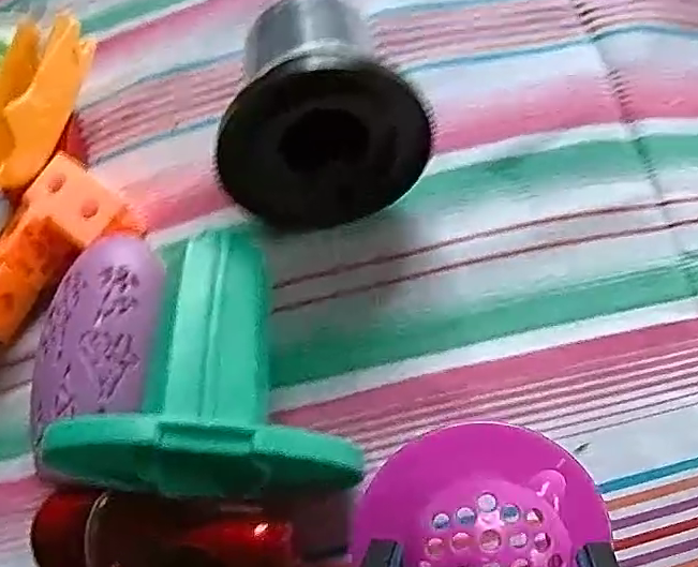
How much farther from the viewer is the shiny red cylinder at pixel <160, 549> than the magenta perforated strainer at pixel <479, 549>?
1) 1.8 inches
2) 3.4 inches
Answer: 1) 1.8 inches
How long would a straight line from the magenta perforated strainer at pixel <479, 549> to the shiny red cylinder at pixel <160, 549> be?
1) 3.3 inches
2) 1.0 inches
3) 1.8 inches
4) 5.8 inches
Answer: 1) 3.3 inches
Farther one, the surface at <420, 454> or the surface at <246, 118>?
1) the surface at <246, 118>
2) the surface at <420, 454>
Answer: 1) the surface at <246, 118>
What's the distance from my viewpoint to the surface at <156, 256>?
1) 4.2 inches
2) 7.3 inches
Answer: 2) 7.3 inches
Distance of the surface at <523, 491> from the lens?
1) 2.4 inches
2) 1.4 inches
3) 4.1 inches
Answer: 3) 4.1 inches
